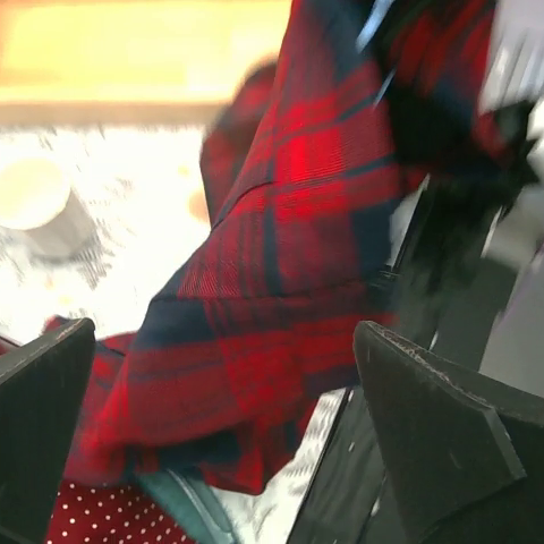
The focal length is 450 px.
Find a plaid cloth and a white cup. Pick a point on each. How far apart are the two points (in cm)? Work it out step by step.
Plaid cloth: pixel (207, 393), depth ≈ 20.6 cm
White cup: pixel (26, 195), depth ≈ 42.0 cm
Difference in the image plane ≈ 22.4 cm
Depth difference = 42.0 - 20.6 = 21.4 cm
Straight-line distance = √(difference in the image plane² + depth difference²) = √(22.4² + 21.4²) = 31.0 cm
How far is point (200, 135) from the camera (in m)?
0.570
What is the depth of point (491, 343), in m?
0.486
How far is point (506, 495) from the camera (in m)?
0.069
